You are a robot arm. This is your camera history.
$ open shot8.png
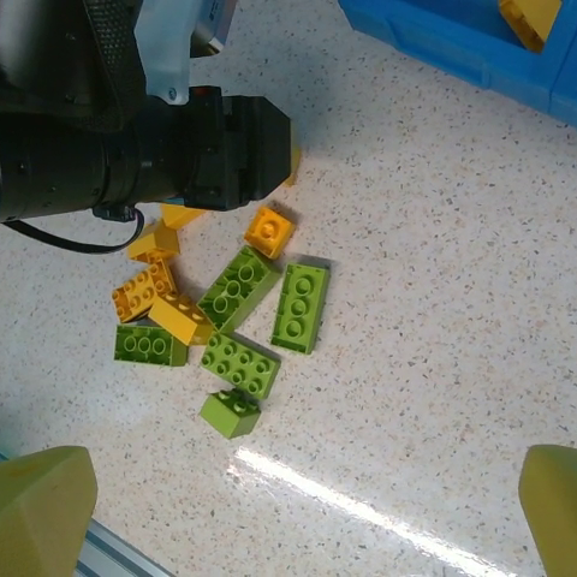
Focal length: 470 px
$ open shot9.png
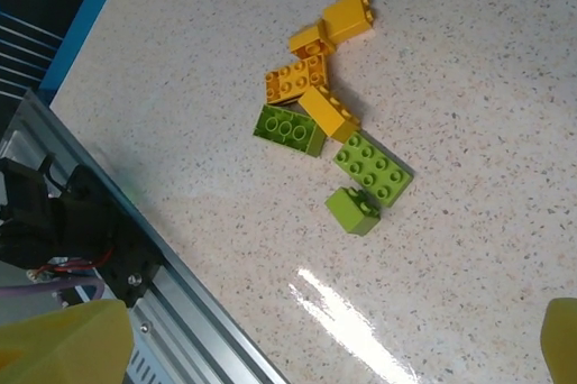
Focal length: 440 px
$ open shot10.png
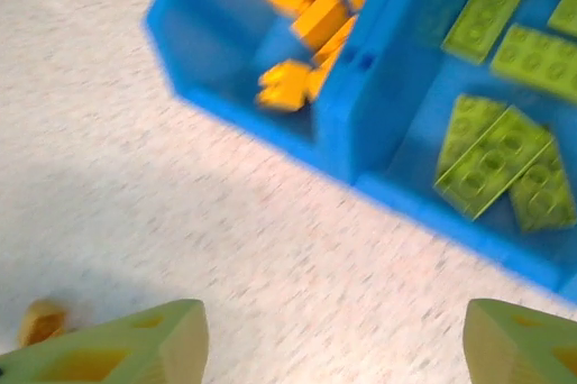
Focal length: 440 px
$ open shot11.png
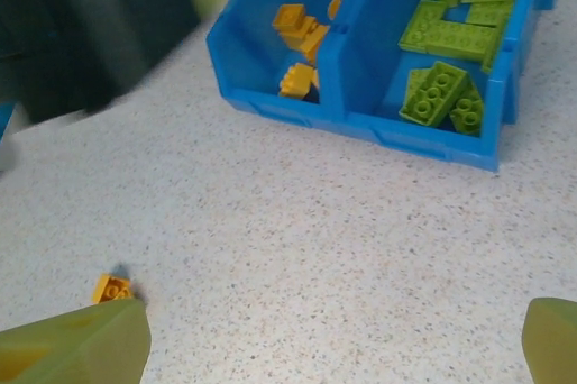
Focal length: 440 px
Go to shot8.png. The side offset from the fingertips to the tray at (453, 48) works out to 9.1 cm to the right.
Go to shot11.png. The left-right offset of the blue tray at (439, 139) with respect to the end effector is 9.2 cm to the right.
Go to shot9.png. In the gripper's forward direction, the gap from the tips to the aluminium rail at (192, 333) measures 23.4 cm.
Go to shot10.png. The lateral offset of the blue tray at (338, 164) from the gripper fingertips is 0.4 cm to the right.
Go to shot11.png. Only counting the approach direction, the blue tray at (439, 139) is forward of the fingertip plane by 27.5 cm.
